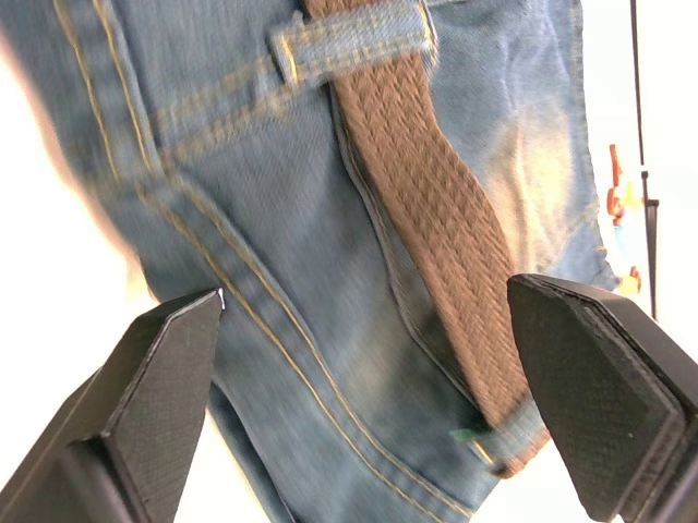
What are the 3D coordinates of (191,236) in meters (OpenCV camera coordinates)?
(-0.034, -0.005, 0.094)

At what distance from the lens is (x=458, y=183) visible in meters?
0.12

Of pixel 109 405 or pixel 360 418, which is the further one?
pixel 360 418

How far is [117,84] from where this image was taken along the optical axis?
0.302 ft

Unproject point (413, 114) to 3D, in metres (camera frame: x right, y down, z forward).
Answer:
(0.021, -0.045, 0.132)

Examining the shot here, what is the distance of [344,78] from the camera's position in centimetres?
11.9

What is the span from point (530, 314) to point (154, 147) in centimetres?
9.1

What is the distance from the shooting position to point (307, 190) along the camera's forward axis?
12.0 centimetres

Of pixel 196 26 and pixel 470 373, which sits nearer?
pixel 196 26

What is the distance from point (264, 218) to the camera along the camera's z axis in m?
0.11

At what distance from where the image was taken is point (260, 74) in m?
0.11

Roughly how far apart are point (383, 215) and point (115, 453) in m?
0.10

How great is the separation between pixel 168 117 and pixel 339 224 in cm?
5.6

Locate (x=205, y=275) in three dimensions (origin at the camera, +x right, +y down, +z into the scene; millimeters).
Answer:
(-33, 4, 98)

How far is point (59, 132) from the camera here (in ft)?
0.30

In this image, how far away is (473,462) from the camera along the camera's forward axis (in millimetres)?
147

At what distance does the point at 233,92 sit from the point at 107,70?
0.090 ft

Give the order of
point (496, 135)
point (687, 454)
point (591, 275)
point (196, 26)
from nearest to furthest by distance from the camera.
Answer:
point (687, 454)
point (196, 26)
point (496, 135)
point (591, 275)

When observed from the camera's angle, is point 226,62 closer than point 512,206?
Yes

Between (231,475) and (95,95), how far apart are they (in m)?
0.11

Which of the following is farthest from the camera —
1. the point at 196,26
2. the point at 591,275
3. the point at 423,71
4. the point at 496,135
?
the point at 591,275

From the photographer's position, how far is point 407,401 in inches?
5.47
